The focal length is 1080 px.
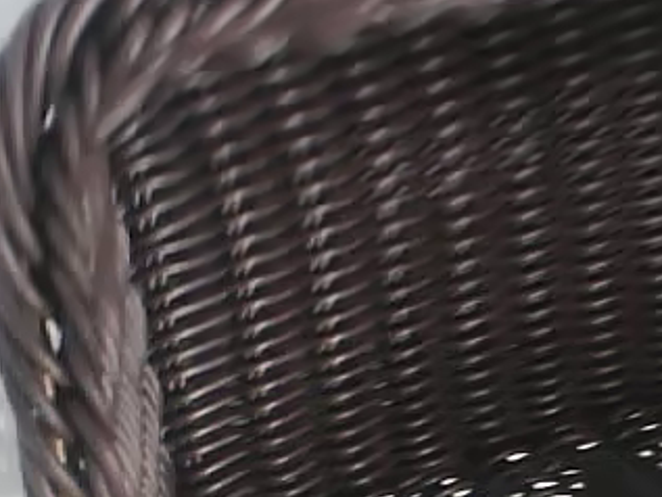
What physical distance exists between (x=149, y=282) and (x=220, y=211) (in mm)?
26

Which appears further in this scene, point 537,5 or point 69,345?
point 537,5

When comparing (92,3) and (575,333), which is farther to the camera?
(575,333)

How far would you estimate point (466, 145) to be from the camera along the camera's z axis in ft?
0.99

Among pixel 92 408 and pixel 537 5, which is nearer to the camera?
pixel 92 408

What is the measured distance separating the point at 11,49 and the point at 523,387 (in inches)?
7.78

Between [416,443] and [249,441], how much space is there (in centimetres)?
5.0

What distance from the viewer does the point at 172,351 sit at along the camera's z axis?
28.0cm

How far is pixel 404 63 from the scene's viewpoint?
292 mm

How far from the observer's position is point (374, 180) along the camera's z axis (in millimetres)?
294

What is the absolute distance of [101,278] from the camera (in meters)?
0.18

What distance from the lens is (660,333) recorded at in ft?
1.09

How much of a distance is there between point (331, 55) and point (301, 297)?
0.212 feet

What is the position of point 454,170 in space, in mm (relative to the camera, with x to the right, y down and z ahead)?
(34, -21, 302)

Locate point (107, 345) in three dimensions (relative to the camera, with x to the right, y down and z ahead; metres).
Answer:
(-0.039, 0.017, 0.187)

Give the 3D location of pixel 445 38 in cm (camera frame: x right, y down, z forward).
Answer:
(3.0, -5.6, 29.6)

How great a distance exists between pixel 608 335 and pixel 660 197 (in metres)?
0.04

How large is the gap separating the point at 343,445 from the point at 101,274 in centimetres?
13.9

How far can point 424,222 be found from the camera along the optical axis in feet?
0.99

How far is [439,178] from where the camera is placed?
301 mm

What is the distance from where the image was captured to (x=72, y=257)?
0.18 metres
